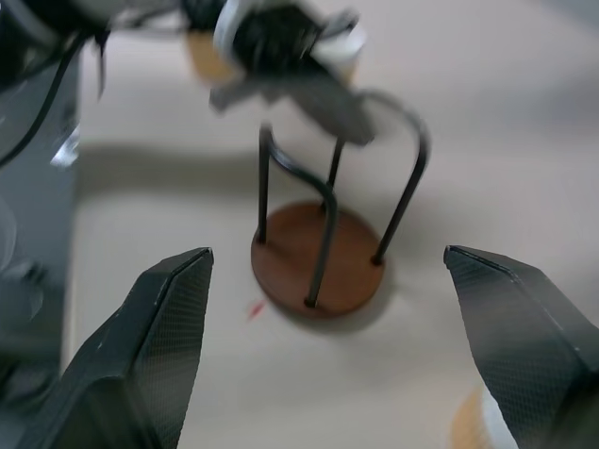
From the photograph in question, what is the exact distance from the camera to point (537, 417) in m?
0.07

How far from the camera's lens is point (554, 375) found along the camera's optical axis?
2.51 inches

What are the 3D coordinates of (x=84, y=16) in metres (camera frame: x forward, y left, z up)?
(0.266, 0.157, 0.152)

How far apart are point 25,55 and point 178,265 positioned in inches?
11.37

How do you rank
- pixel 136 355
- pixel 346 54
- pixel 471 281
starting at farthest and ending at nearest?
pixel 346 54 → pixel 471 281 → pixel 136 355

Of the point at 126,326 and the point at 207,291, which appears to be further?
the point at 207,291

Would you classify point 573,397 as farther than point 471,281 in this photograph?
No

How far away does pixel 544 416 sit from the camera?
2.58 inches

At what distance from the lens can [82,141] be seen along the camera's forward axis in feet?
1.24

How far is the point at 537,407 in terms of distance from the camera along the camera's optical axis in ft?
0.22

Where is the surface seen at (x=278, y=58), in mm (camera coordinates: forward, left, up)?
(216, 12, 97)

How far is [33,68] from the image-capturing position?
277 millimetres

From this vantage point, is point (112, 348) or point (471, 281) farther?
point (471, 281)

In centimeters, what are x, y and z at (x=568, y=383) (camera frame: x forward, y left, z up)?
(6.1, -4.4, -2.6)

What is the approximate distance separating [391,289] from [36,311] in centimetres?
38.8

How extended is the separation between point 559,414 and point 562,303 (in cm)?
1.9

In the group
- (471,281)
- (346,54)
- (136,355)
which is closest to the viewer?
(136,355)

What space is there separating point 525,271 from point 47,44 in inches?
13.15

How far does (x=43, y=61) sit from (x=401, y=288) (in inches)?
12.64

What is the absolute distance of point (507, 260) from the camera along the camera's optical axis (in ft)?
0.27

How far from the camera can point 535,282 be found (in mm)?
73

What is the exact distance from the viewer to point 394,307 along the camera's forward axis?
0.902 ft

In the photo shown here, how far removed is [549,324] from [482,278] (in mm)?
21
